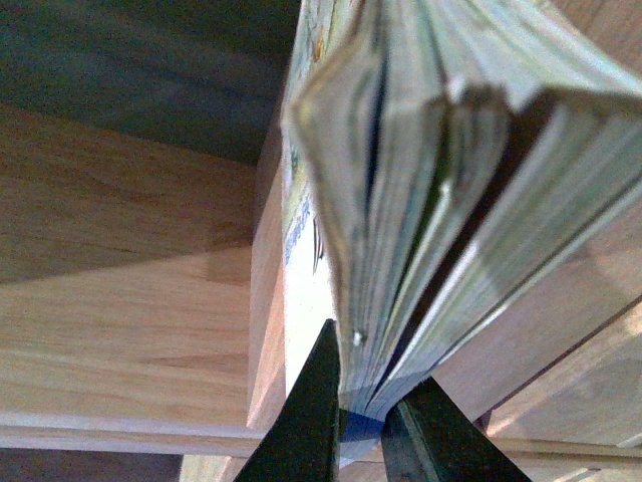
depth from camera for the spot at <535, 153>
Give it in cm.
6.4 cm.
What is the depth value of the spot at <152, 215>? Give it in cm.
34.2 cm.
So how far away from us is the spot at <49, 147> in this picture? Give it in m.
0.364 m.
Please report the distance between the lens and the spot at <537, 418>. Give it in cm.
26.5 cm.
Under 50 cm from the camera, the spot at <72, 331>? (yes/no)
Yes.
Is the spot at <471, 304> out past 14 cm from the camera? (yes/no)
No.
